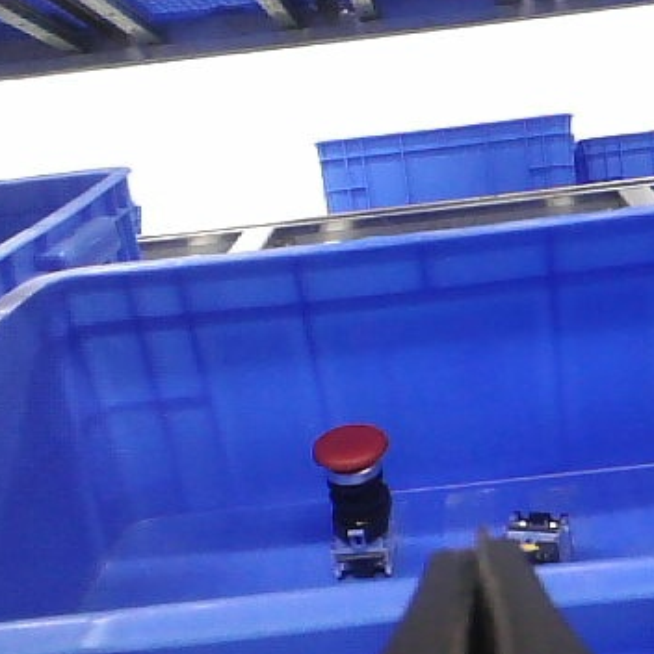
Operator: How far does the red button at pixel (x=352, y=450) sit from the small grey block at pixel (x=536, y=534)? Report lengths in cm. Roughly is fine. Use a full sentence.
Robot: The distance of the small grey block at pixel (x=536, y=534) from the red button at pixel (x=352, y=450) is about 10 cm.
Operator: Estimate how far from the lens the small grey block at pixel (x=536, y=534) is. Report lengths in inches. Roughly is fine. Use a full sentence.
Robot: The camera is separated from the small grey block at pixel (x=536, y=534) by 18 in.
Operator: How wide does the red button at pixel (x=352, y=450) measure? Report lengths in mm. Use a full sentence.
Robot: Side to side, the width of the red button at pixel (x=352, y=450) is about 39 mm.
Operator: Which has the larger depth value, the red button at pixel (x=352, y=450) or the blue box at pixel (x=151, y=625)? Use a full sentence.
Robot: Of the pair the red button at pixel (x=352, y=450) and the blue box at pixel (x=151, y=625), the one farther out is the red button.
